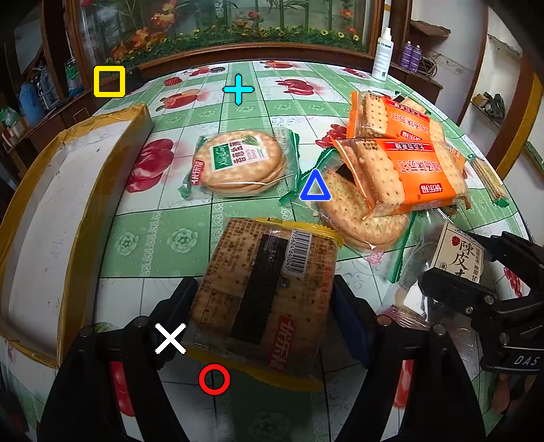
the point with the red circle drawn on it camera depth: 88 millimetres.
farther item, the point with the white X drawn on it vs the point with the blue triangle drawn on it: The point with the blue triangle drawn on it.
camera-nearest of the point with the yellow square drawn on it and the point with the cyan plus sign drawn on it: The point with the cyan plus sign drawn on it.
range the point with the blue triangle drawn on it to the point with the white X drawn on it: 148 millimetres.
